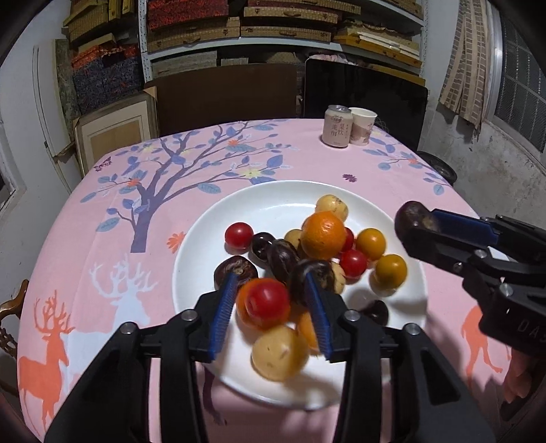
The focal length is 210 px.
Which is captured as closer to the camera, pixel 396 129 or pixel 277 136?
pixel 277 136

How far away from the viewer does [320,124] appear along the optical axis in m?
0.539

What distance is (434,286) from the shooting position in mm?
199

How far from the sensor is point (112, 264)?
21.3 cm

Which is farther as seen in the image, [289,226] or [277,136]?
[277,136]

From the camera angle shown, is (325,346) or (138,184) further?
(138,184)

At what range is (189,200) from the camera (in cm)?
30.1

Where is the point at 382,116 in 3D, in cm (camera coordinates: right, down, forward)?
(75.3, -73.1, 112.9)

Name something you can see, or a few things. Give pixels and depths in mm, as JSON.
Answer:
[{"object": "drink can", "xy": [337, 125], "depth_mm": 404}, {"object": "paper cup", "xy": [362, 125], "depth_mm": 417}, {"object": "white plate", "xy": [266, 197], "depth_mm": 269}, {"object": "red tomato", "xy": [267, 301], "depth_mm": 140}]

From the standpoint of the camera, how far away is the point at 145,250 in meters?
0.235

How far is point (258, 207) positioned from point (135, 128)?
116.7 centimetres

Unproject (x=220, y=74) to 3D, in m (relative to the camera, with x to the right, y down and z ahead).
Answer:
(-0.276, -0.844, 0.940)

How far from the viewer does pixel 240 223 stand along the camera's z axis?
22.2 cm

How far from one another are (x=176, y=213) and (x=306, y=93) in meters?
1.091

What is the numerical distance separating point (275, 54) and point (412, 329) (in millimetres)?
1407

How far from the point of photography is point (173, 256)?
0.232 meters

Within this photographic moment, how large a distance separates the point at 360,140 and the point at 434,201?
9.14 inches

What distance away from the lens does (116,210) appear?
0.283 meters
